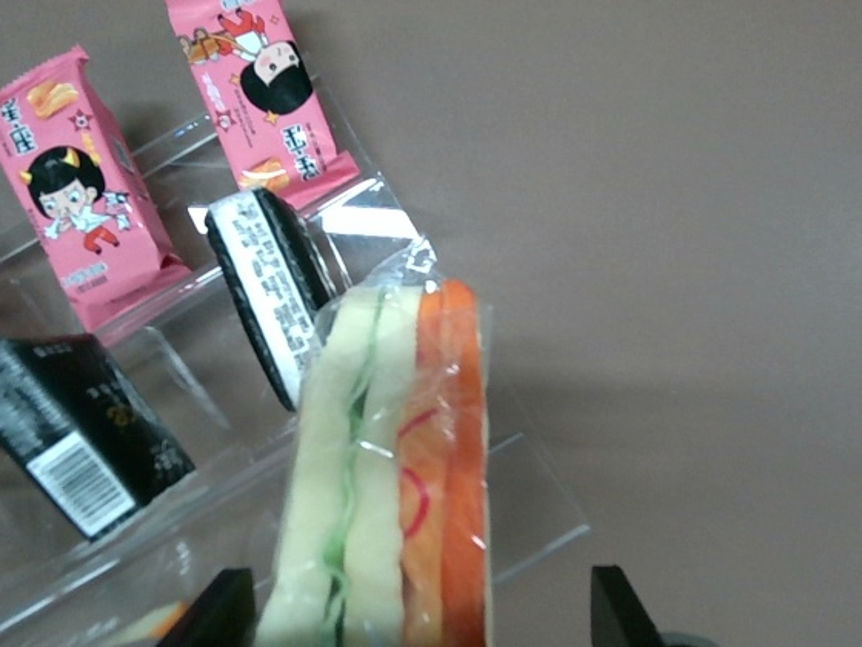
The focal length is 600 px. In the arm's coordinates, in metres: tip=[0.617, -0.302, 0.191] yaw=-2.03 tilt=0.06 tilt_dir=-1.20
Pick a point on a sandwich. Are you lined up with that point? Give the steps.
Sandwich: at (399, 539)
Where the gripper would land: (428, 574)
Offset right in the image ≈ -0.006 m
Offset up in the image ≈ 0.016 m
Image right, in the arm's axes = (cos(yaw), sin(yaw)) = (cos(-2.03), sin(-2.03)) = (-0.443, -0.896)
Image up, in the arm's axes = (-sin(yaw), cos(yaw)) = (0.896, -0.443)
Move = offset right * image right + offset up * image up = -0.006 * (-0.443, -0.896) + 0.016 * (0.896, -0.443) = (0.017, -0.002) m
Goal = tip + move = (0.617, -0.302) + (0.017, -0.002) = (0.634, -0.304) m
Distance to move = sqrt(0.017^2 + (-0.002)^2) = 0.017 m
Lined up (within 0.02 m)? 0.017 < 0.02, so yes
